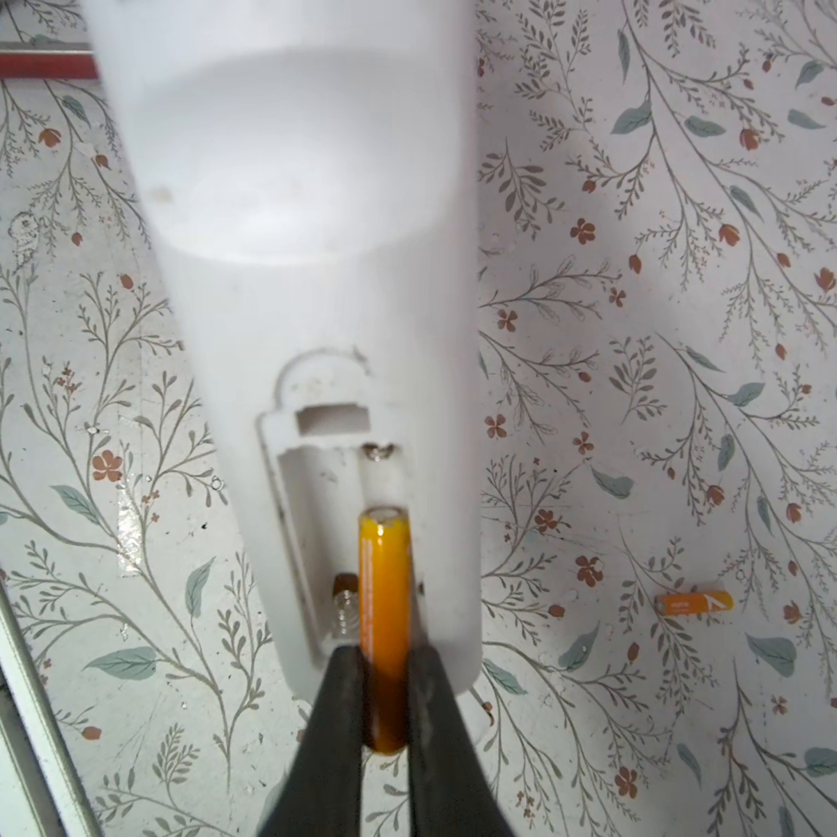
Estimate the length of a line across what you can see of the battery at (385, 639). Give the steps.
Physical size ≈ 4.5 cm
Edges: (385, 508), (385, 755)
Size in pixels = 755 - 508 = 247 px
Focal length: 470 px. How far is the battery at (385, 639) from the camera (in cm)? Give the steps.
Depth = focal length · physical size / size in pixels = 470 · 4.5 / 247 = 8.6 cm
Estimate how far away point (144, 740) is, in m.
0.230
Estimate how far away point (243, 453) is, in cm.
7.6
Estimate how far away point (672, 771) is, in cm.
25.8
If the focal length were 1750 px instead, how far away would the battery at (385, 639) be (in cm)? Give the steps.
Depth = focal length · physical size / size in pixels = 1750 · 4.5 / 247 = 31.9 cm
